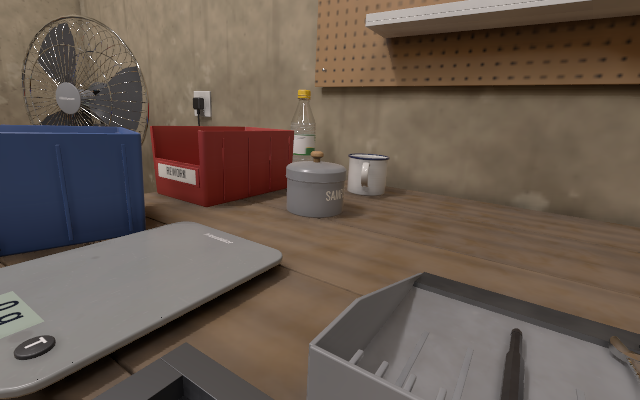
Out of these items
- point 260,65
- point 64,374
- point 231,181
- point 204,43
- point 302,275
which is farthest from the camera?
point 204,43

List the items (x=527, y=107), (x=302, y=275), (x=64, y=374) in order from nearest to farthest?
(x=64, y=374) → (x=302, y=275) → (x=527, y=107)

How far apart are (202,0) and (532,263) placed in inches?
44.71

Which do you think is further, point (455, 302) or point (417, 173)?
point (417, 173)

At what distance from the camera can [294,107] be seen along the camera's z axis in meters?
0.897

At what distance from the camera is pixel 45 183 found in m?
0.331

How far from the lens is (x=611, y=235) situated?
495 millimetres

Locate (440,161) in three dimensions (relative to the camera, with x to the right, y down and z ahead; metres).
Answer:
(0.267, -0.085, 0.710)

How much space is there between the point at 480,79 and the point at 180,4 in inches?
39.06

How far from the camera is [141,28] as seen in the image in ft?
3.977

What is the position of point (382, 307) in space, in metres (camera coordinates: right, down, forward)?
(0.045, 0.078, 0.233)

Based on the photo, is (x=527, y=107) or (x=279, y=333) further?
(x=527, y=107)

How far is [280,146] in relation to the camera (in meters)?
0.654

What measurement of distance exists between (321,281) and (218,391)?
0.163 metres

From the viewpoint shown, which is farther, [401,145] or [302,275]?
[401,145]

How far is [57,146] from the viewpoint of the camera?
329 millimetres

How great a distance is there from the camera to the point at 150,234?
0.357 m

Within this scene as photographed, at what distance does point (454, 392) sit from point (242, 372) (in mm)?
125

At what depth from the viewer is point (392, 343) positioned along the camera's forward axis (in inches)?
8.78

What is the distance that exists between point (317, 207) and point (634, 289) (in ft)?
1.232

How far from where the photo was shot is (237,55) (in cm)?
97.6

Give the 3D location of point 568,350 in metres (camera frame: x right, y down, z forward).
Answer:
(0.174, 0.105, 0.224)

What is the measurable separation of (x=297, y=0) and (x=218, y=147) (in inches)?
21.26
